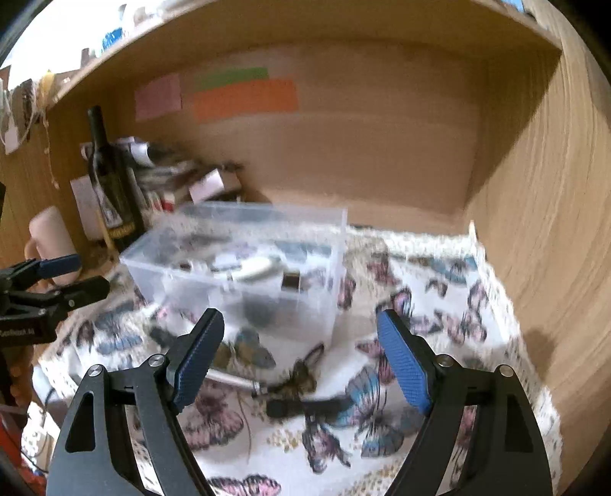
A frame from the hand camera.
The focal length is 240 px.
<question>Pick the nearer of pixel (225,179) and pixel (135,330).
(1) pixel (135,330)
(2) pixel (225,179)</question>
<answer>1</answer>
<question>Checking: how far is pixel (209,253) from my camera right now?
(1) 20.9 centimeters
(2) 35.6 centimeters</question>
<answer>2</answer>
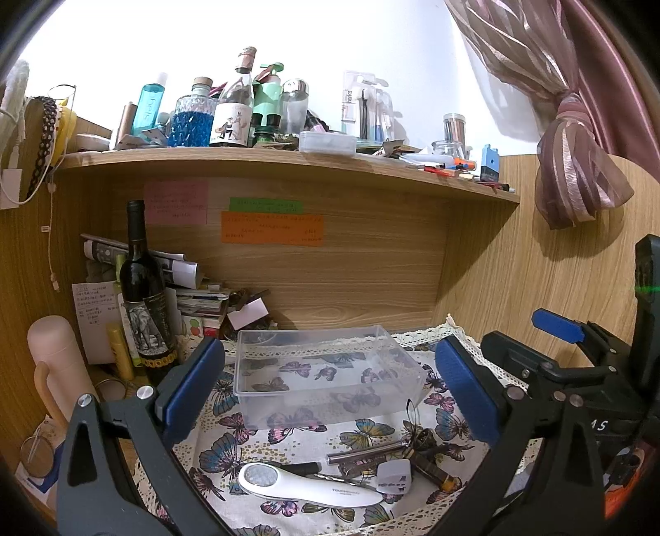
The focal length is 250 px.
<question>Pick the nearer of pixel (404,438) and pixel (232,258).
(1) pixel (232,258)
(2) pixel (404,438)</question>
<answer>2</answer>
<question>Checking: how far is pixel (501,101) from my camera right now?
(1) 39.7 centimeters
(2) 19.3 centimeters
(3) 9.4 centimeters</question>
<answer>1</answer>
